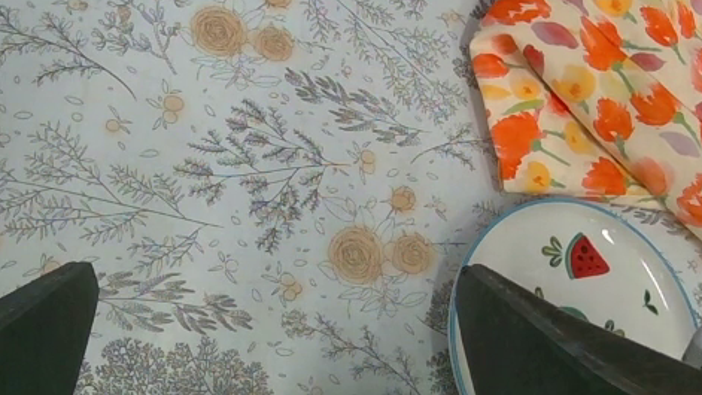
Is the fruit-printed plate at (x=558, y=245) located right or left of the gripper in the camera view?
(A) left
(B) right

B

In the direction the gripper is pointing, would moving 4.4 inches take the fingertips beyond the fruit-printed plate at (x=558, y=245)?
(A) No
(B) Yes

A

